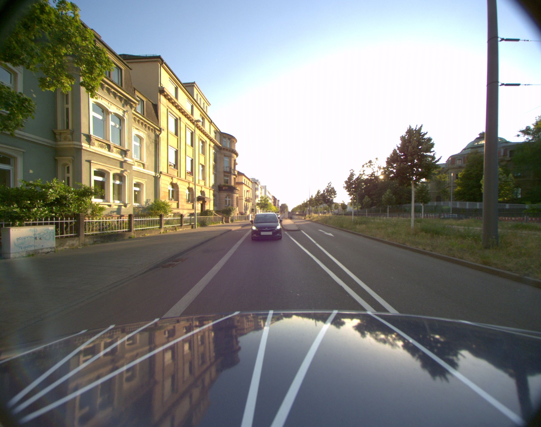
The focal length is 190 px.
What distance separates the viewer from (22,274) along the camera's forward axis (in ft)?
16.5

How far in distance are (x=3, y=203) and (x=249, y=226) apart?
19.4m

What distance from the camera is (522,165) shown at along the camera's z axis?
42.9m

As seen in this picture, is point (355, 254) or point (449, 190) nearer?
point (355, 254)

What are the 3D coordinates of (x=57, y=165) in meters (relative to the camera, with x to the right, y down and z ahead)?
(-11.44, -2.67, 10.15)

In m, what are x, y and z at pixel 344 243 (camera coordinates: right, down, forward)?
(3.81, 1.45, 9.95)

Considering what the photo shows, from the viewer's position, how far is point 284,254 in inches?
308

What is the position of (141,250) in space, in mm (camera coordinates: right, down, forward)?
(-5686, 1506, 8319)

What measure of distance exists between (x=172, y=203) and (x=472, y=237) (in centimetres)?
2332

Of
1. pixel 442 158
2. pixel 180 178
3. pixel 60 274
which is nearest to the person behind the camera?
pixel 60 274

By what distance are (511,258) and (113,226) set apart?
16.6 meters

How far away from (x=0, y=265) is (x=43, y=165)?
6.79m

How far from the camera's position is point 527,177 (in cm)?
5078

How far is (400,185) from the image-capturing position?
1123cm

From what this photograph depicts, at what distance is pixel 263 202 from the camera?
57.0 m

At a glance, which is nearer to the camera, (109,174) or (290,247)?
(290,247)

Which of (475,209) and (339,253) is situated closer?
(339,253)

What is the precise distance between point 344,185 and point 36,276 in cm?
2169

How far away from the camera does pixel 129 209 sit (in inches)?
530

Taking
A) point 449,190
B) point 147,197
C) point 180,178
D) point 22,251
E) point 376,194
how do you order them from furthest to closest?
point 376,194
point 449,190
point 180,178
point 147,197
point 22,251

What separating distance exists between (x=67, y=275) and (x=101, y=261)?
1.30 meters

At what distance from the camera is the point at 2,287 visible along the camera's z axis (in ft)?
13.9

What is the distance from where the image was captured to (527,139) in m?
45.6
